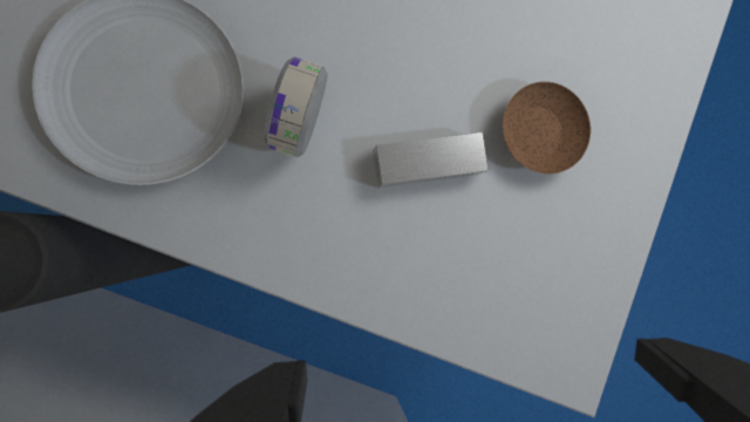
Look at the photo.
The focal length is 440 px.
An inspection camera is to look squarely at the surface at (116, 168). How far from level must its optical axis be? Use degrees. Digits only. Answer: 66
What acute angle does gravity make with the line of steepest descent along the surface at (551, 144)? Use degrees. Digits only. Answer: 89
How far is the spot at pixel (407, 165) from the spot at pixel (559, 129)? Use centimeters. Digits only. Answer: 18.0
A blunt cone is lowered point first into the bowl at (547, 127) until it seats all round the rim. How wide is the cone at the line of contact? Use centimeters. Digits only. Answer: 9.4
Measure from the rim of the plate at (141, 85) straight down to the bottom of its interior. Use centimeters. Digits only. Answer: 1.4
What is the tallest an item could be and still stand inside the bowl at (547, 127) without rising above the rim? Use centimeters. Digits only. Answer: 2.0
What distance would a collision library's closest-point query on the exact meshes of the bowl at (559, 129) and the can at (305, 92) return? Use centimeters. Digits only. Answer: 18.0
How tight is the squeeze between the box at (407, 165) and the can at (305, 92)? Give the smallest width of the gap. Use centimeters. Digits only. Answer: 6.2
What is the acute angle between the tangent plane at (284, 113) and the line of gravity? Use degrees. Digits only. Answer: 66
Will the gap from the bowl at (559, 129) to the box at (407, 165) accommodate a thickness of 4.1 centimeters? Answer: nope
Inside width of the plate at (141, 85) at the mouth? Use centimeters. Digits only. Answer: 18.2
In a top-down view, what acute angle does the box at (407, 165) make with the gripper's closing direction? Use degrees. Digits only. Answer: 5
